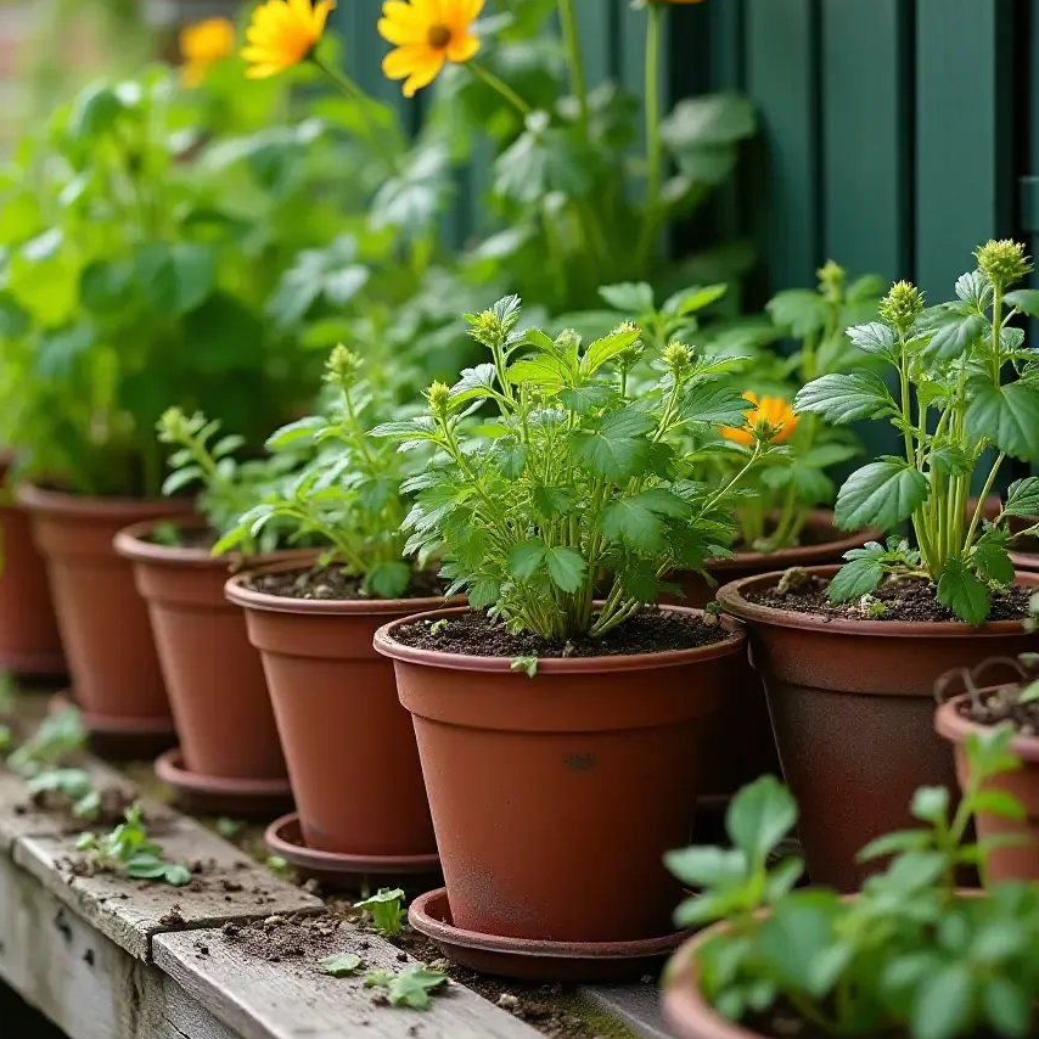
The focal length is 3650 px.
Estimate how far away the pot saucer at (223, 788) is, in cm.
187.6
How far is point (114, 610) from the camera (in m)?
2.031
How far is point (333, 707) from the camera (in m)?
1.714
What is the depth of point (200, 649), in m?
1.866
